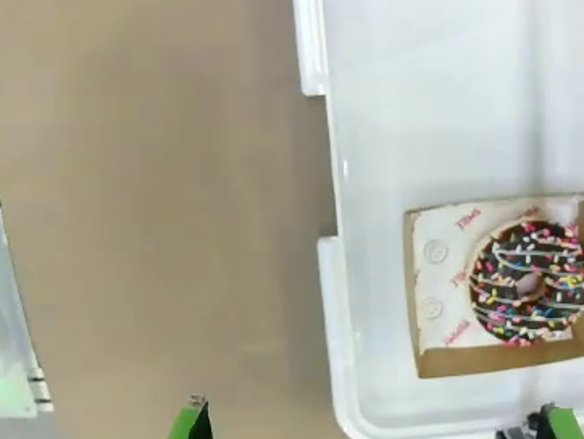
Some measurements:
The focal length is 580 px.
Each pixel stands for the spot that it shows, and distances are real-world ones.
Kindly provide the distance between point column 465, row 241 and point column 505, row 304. 5.6 cm
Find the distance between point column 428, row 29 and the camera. 38.4 cm
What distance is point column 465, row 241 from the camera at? 40.0 cm
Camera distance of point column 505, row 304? 40.0 cm
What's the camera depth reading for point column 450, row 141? 40.1 cm
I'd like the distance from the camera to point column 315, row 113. 41.1 cm
